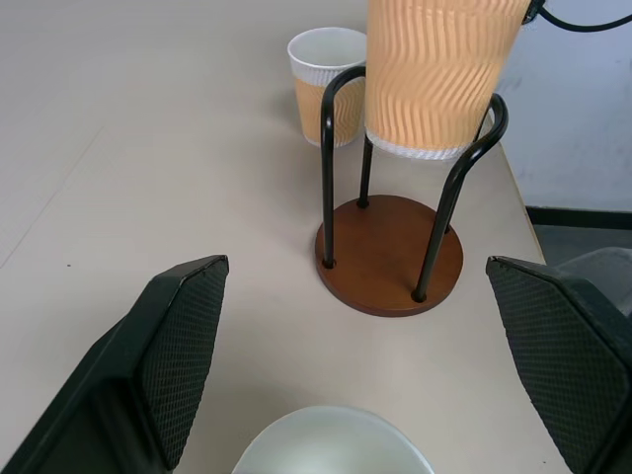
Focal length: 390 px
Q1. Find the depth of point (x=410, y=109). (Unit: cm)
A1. ~17.9 cm

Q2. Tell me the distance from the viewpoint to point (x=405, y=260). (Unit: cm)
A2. ~27.3 cm

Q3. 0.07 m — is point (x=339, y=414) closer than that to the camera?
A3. No

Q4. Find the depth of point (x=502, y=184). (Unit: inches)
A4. ~13.0 in

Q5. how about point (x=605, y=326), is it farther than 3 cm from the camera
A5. Yes

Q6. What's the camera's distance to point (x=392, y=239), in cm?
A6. ~28.5 cm

